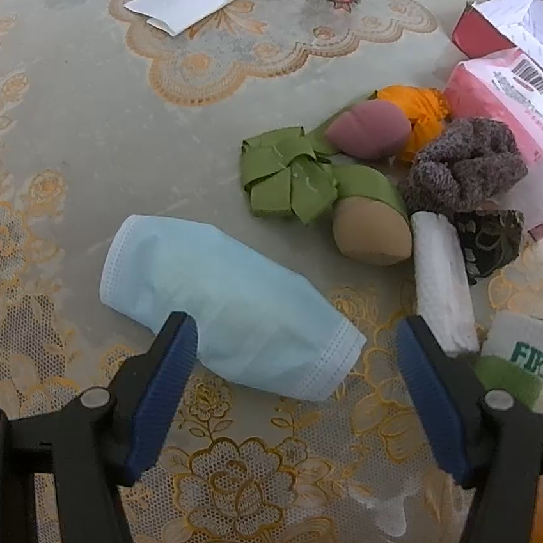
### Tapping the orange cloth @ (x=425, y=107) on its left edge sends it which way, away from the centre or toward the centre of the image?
Away from the centre.

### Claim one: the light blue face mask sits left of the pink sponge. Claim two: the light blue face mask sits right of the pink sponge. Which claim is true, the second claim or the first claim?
The first claim.

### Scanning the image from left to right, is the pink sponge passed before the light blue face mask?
No.

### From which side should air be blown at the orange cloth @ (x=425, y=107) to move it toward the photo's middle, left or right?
Right.

